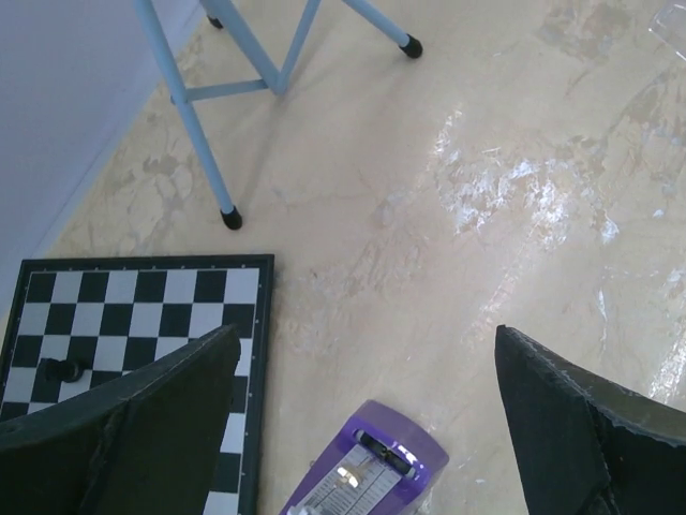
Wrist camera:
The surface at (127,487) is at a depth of 0.088 metres.
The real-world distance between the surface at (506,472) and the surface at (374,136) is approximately 0.360 metres.
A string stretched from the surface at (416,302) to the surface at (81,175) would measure 0.454 metres.
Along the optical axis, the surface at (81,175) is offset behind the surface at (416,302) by 0.162 metres.
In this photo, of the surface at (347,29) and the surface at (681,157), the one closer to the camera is the surface at (681,157).
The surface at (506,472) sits 0.389 metres from the camera.
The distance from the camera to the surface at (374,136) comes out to 0.508 metres.
